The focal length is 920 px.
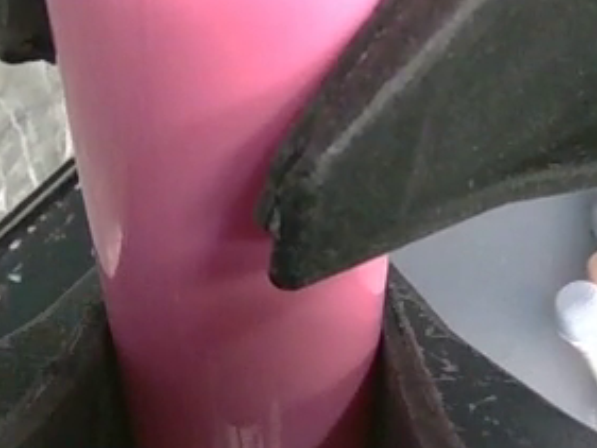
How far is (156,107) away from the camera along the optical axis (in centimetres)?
7.4

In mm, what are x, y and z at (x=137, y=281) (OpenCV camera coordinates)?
(-16, 5, 91)

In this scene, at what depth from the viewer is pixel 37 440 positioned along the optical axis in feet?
0.257

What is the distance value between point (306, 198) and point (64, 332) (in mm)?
50

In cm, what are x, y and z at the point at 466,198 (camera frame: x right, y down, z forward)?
(1.5, -0.2, 8.3)

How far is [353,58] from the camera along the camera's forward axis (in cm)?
7.1

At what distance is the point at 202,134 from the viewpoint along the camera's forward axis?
7.5 centimetres

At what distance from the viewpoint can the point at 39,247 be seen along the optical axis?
0.388 metres

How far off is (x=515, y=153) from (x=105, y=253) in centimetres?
4.2

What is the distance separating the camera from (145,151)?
0.078m

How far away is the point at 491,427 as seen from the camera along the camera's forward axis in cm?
8.1

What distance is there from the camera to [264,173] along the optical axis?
0.258 feet

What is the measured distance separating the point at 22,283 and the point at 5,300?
0.034 ft

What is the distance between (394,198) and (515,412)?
25 millimetres

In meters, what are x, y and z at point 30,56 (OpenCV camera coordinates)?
(-0.027, -0.017, 0.093)

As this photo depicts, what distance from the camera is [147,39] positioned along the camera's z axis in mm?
70
